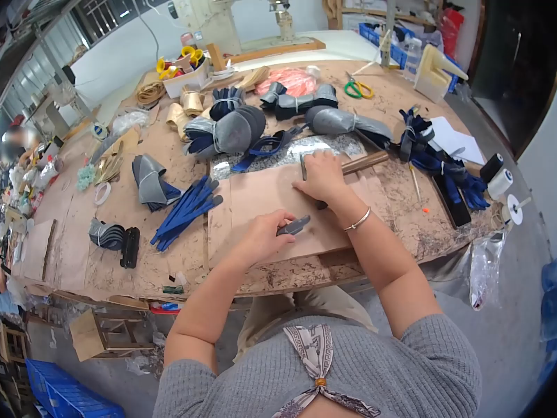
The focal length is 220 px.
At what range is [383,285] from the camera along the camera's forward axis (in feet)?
1.035

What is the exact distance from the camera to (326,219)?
0.428 metres

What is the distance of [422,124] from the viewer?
1.665 feet

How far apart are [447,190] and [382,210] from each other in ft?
0.703

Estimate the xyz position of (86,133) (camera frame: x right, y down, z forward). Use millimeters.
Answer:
(-1026, -408, 753)

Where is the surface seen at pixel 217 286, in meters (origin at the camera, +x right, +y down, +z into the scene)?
(-0.098, 0.126, 0.323)

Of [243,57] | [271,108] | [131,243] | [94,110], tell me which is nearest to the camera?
[131,243]

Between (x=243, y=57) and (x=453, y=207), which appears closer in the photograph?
(x=453, y=207)

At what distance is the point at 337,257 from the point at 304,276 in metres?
0.076

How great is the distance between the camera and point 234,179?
495mm

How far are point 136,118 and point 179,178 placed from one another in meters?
0.417

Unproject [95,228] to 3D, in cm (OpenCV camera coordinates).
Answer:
(-52.0, 6.0, 44.5)

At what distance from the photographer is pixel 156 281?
0.421 meters

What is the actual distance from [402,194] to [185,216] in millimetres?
515

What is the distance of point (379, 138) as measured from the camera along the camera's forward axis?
47.7 centimetres

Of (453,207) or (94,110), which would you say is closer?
(453,207)

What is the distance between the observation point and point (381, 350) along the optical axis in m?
0.201

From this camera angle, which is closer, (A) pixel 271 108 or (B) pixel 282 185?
(B) pixel 282 185

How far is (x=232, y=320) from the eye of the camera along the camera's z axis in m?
1.062

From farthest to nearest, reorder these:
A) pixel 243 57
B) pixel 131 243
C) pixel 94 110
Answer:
pixel 94 110
pixel 243 57
pixel 131 243

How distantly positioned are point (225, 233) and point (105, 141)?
0.724 m

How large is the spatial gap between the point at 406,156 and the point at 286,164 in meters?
0.312

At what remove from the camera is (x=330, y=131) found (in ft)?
1.666
